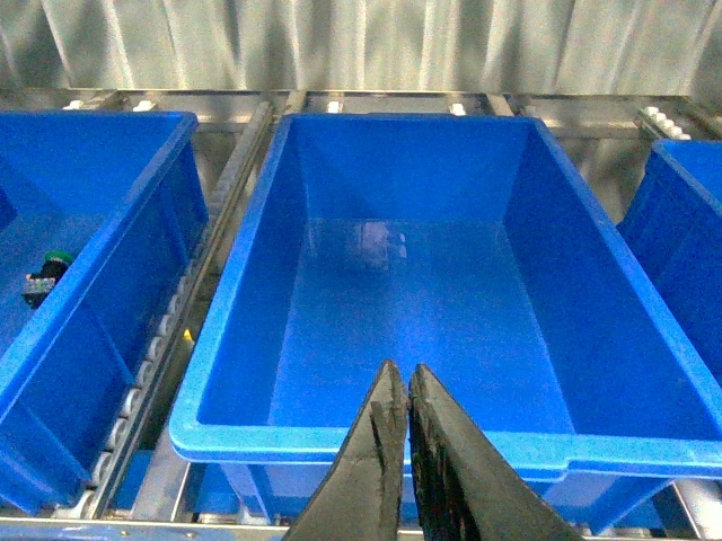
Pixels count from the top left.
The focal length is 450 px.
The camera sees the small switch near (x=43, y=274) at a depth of 23.8 inches.
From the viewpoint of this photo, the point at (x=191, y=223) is 25.1 inches away.
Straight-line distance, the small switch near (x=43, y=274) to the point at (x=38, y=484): 13.8 inches.
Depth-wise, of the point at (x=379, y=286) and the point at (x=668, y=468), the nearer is the point at (x=668, y=468).
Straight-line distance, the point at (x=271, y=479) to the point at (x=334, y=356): 8.6 inches.
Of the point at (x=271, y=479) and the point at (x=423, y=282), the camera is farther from the point at (x=423, y=282).
